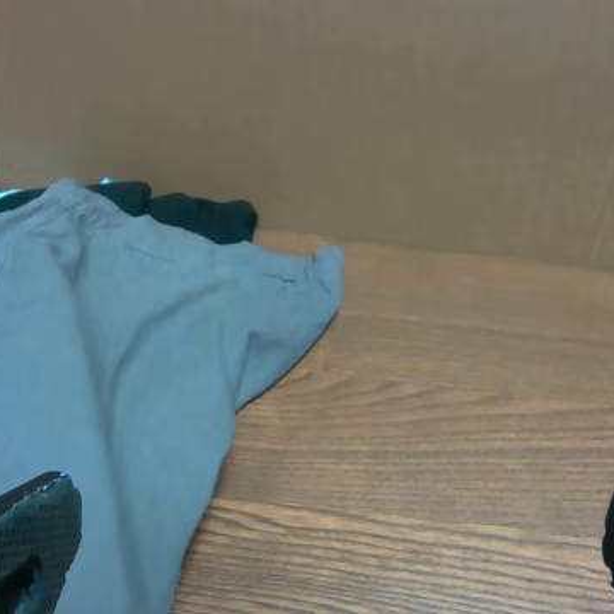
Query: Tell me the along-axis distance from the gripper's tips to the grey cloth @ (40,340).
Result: 7.9 in.
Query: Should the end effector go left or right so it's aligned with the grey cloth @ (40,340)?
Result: Left.
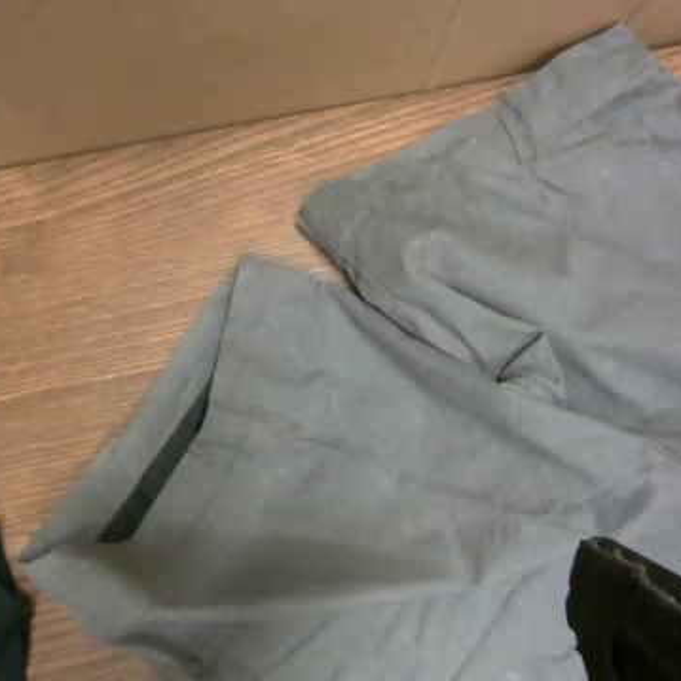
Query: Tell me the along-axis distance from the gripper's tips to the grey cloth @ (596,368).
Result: 10.7 in.
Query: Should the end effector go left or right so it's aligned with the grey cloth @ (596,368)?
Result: Right.
